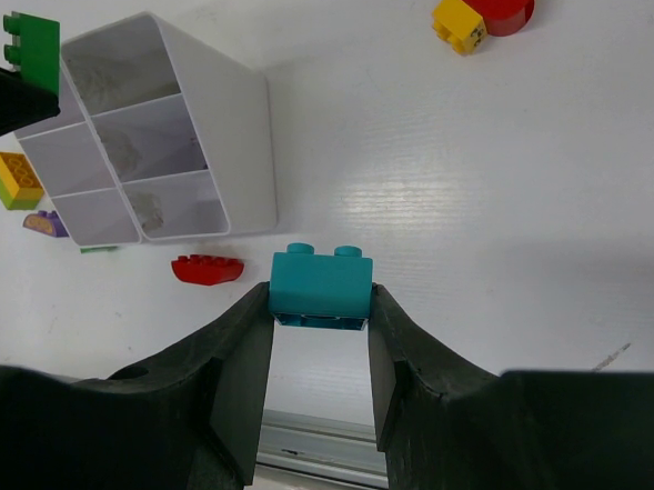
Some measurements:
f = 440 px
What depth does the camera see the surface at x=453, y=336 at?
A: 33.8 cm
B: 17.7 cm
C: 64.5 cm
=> A
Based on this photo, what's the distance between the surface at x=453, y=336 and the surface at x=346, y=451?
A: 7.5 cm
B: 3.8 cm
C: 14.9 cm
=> C
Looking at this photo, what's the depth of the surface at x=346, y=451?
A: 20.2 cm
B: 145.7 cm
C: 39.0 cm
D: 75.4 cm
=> C
